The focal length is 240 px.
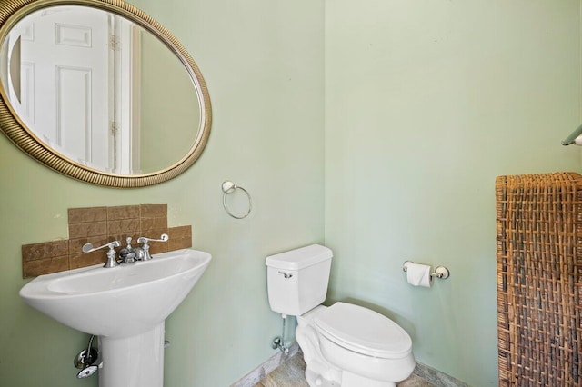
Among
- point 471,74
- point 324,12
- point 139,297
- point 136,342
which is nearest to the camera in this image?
point 139,297

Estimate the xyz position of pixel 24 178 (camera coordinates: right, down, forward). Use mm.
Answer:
(-837, -47, 769)

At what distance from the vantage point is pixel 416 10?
1.48 m

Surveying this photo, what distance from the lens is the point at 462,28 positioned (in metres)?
1.34

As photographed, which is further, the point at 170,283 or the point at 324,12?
the point at 324,12

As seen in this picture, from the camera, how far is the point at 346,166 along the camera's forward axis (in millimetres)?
1795

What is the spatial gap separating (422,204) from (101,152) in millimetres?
1615

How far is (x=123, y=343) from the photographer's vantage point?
82 cm

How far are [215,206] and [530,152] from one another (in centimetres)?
157

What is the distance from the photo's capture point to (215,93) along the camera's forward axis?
4.12ft

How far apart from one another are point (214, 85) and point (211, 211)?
0.64 meters

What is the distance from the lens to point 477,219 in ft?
4.28

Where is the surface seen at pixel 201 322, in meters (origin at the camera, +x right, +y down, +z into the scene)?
(-0.44, 0.64, 1.20)

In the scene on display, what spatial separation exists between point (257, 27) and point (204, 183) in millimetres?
989

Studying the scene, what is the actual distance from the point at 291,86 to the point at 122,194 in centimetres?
121

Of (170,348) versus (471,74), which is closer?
(170,348)

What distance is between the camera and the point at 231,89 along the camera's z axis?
132 cm

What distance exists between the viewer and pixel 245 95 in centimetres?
139

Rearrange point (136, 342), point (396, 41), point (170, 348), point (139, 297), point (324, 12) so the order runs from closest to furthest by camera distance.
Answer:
point (139, 297)
point (136, 342)
point (170, 348)
point (396, 41)
point (324, 12)

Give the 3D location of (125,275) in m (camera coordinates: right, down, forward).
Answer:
(-0.60, 0.30, 0.89)

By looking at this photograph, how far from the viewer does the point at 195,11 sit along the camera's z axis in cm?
117

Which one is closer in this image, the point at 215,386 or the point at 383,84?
the point at 215,386

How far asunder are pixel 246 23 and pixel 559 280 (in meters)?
1.82
